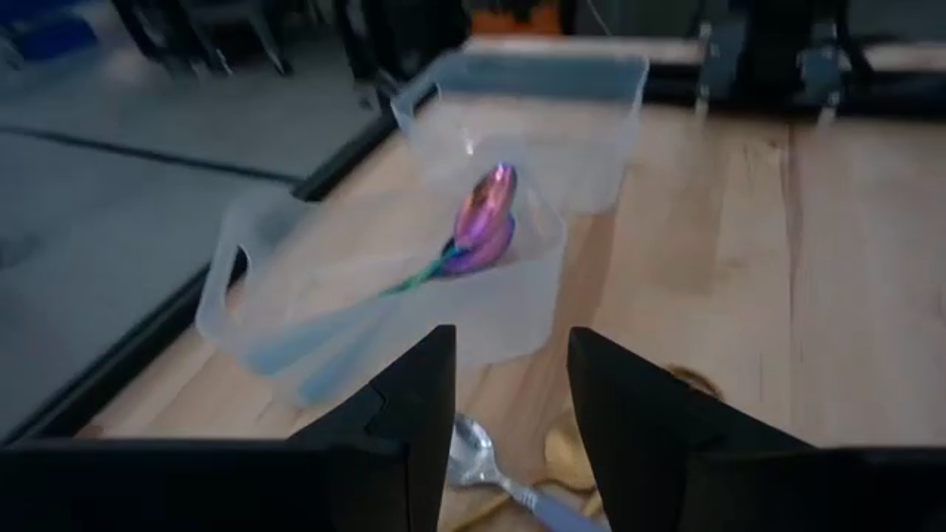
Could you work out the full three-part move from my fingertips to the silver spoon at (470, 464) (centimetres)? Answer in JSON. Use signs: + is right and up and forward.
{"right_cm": -1.3, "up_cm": -11.9, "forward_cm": 9.6}
